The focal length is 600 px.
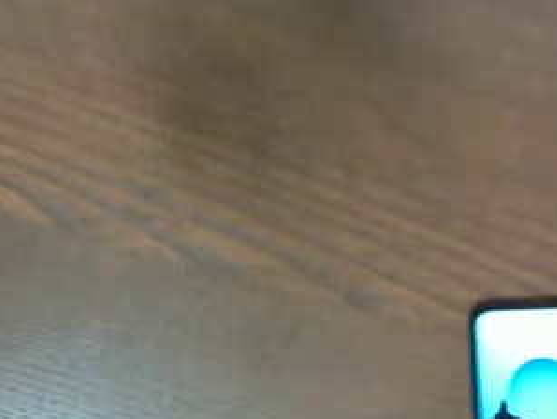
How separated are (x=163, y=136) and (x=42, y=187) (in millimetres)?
70

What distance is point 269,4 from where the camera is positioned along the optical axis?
0.340m

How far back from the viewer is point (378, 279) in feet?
1.097

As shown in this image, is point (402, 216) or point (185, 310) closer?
point (185, 310)

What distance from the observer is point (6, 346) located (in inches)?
11.49

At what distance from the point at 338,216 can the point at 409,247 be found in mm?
44

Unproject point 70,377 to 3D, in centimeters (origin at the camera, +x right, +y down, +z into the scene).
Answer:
(-10.9, 8.8, 29.6)

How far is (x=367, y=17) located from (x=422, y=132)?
0.237ft

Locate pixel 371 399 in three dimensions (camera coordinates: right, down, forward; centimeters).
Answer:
(5.0, 10.4, 32.6)

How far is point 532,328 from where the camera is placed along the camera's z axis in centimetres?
34.0

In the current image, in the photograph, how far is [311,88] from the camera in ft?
1.113

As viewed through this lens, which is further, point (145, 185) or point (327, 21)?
point (327, 21)

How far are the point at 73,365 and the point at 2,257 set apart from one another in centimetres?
6.8

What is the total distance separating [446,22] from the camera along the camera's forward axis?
1.179ft

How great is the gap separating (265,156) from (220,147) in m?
0.026

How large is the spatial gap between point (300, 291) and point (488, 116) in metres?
0.149

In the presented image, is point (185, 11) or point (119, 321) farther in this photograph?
point (185, 11)

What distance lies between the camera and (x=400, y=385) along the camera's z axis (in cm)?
33.0

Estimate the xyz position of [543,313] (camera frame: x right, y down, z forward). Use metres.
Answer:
(0.144, 0.058, 0.341)

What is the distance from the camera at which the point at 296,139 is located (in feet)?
1.096

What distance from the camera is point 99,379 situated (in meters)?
0.299
